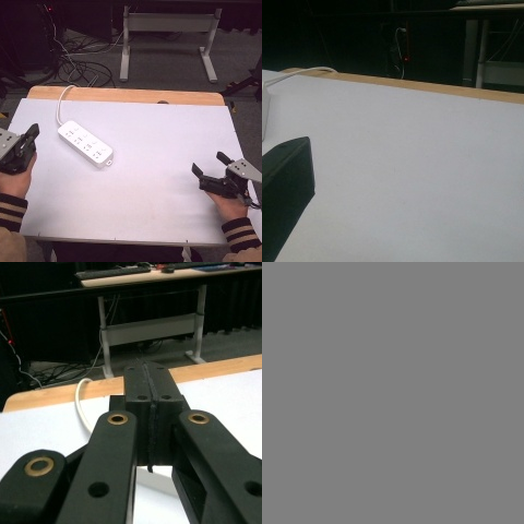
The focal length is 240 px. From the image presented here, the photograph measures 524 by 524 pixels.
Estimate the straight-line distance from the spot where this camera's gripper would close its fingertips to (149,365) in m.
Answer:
0.015

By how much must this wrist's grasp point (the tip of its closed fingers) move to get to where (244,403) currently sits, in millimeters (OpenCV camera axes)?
(188, 16, 302)

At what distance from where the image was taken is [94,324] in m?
2.002

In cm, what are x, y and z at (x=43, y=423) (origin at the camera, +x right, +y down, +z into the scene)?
(-15.0, 5.1, 40.1)

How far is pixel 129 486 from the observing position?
5.2 centimetres

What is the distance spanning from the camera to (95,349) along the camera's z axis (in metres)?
2.080

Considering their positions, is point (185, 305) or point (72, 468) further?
point (185, 305)

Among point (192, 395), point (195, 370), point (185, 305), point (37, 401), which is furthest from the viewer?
point (185, 305)

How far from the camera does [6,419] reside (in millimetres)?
413

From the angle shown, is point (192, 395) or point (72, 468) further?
point (192, 395)

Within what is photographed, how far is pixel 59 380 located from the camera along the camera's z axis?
1930 millimetres

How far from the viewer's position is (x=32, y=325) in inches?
74.70

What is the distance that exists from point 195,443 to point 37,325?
205.6 centimetres

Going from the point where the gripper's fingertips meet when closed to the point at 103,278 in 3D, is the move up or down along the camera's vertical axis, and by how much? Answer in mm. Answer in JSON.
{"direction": "up", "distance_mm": 668}

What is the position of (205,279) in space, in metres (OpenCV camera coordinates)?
(0.369, -0.559, 1.173)

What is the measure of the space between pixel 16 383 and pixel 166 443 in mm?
1663

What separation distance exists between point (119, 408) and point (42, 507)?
0.159 feet

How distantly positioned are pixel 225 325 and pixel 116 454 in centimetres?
288.2

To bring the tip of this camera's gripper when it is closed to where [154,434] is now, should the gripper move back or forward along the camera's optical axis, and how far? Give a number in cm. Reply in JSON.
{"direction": "back", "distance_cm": 2.6}

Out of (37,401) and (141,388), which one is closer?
(141,388)

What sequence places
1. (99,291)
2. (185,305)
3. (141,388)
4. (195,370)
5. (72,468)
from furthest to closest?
(185,305) > (99,291) > (195,370) > (141,388) > (72,468)

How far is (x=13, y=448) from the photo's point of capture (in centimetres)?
35.2

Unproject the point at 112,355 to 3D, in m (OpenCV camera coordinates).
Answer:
(-0.176, -0.364, 2.297)

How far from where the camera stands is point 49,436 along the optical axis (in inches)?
14.61

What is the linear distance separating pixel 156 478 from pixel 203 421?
21.2 cm

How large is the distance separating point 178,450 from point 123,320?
2.093 m

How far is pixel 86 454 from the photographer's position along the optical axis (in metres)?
0.060
